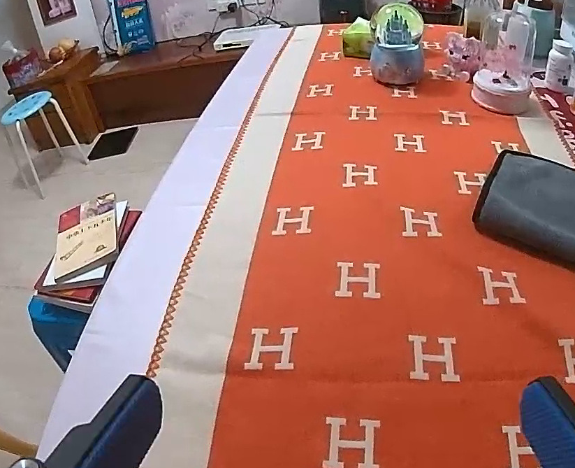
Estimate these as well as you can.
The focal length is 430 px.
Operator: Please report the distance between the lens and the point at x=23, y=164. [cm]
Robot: 229.9 cm.
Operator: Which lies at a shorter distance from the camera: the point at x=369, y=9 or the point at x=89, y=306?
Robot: The point at x=89, y=306.
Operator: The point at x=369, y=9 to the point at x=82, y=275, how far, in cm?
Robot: 207.5 cm.
